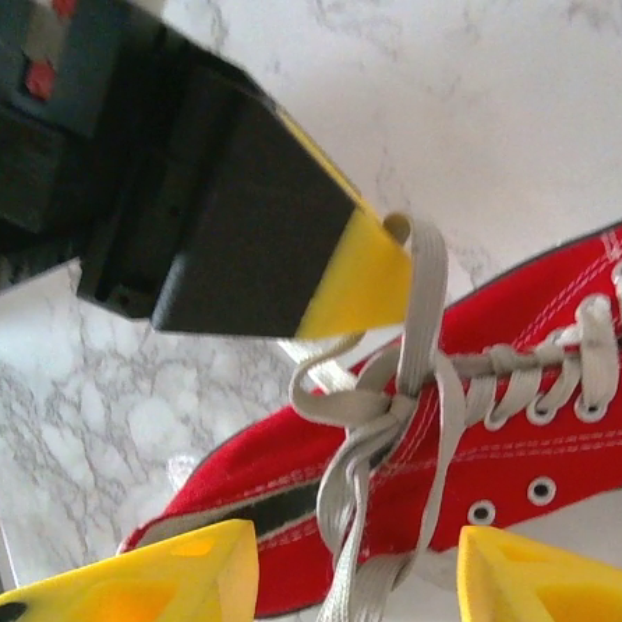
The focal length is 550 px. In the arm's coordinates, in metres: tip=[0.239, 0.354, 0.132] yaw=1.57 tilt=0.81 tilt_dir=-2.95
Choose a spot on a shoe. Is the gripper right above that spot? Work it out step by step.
Shoe: at (608, 363)
Spot straight below the gripper: (406, 548)
Error right in the image: about 0.062 m
Error up in the image: about 0.051 m
Image right, in the arm's axes = (cos(yaw), sin(yaw)) = (cos(1.57), sin(1.57)) = (0.001, 1.000)
Image up, in the arm's axes = (-sin(yaw), cos(yaw)) = (-1.000, 0.001)
Move = error right * image right + error up * image up = 0.062 * (0.001, 1.000) + 0.051 * (-1.000, 0.001) = (-0.051, 0.062) m
Goal = tip + move = (0.239, 0.354) + (-0.051, 0.062) = (0.188, 0.416) m
Distance to move = sqrt((-0.051)^2 + 0.062^2) = 0.080 m
Lined up (within 0.02 m)? 0.080 >= 0.02, so no
